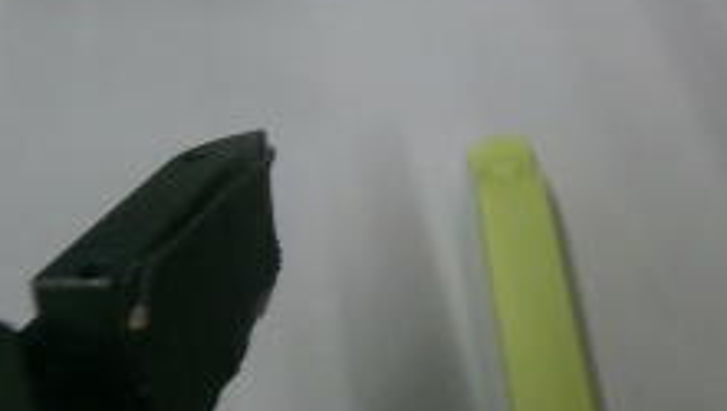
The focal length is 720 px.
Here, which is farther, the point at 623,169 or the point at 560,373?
the point at 623,169

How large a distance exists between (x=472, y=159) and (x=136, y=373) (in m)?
0.090

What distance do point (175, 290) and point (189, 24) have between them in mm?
120

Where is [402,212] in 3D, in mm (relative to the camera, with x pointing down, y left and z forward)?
(1, -9, 147)

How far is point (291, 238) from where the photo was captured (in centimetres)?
14.9

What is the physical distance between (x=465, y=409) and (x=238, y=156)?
0.213 feet

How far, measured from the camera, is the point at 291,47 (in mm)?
172

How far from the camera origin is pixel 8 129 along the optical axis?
17.4 centimetres

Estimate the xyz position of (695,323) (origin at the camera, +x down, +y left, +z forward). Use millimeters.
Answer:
(22, -61, 126)

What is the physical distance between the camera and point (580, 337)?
13.0 centimetres

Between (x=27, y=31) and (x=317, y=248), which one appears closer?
(x=317, y=248)

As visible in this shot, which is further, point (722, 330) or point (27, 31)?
point (27, 31)

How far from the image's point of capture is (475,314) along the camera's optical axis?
0.135 meters

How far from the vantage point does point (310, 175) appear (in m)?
0.155

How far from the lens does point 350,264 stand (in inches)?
5.68

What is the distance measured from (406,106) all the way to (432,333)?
5.1 cm

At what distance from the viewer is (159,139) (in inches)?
6.52

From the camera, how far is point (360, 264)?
144mm

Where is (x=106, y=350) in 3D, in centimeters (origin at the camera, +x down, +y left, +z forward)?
(1.3, 2.2, 6.9)

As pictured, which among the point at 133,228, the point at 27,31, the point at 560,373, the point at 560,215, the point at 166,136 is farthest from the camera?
the point at 27,31

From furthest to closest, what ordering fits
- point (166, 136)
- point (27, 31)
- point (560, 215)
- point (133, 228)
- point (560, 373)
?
point (27, 31), point (166, 136), point (560, 215), point (560, 373), point (133, 228)

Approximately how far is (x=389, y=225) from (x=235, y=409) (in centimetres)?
4.4
